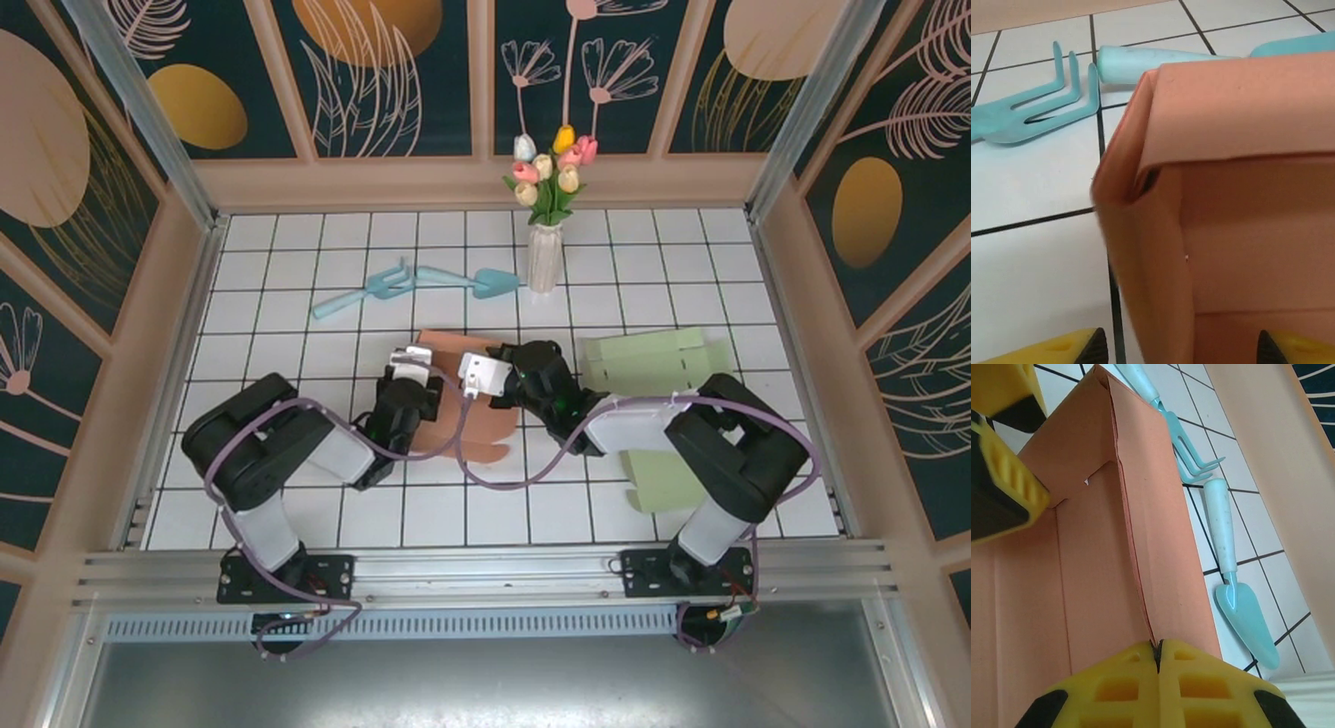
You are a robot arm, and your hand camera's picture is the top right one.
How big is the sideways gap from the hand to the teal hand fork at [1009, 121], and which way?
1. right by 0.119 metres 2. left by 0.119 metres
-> 2.
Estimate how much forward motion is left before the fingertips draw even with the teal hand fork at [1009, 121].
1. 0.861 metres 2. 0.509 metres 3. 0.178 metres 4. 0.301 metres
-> 3.
